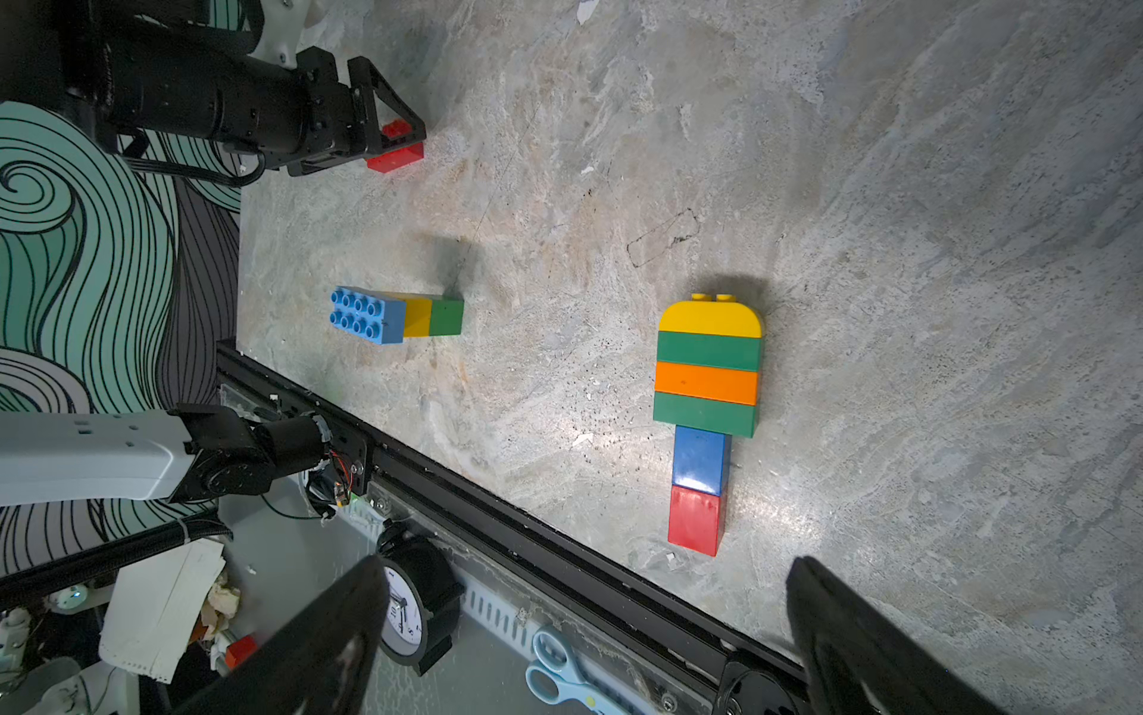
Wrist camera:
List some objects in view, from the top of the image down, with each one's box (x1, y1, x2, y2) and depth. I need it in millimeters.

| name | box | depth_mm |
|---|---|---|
| blue toy block | [330, 286, 406, 344] | 308 |
| yellow toy block | [659, 294, 764, 338] | 249 |
| yellow toy block | [402, 297, 433, 338] | 346 |
| green toy block | [429, 299, 464, 336] | 378 |
| green toy block | [657, 331, 764, 372] | 246 |
| orange toy block | [655, 362, 759, 406] | 251 |
| green toy block | [653, 392, 756, 437] | 256 |
| blue toy block | [673, 425, 730, 497] | 260 |
| black round clock | [379, 531, 464, 676] | 381 |
| white paper | [99, 539, 224, 683] | 655 |
| light blue scissors | [526, 626, 629, 715] | 353 |

